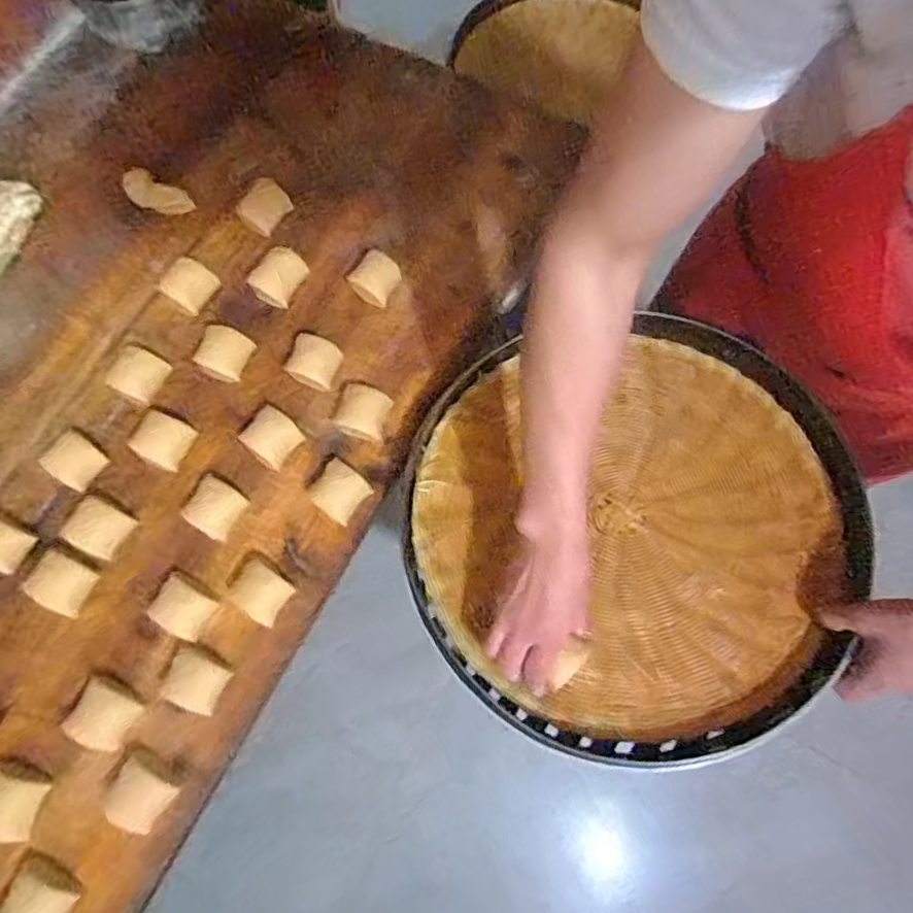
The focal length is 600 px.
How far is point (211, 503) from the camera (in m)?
0.639
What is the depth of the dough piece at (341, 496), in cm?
66.4
